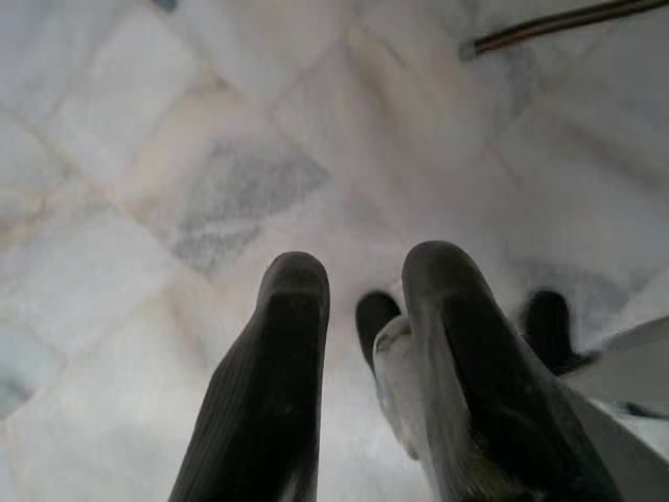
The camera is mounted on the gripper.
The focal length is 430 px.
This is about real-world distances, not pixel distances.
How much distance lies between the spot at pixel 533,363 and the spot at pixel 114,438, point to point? 28.4 inches
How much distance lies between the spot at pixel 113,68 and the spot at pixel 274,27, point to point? 10.3 inches
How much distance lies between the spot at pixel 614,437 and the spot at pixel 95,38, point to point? 32.1 inches
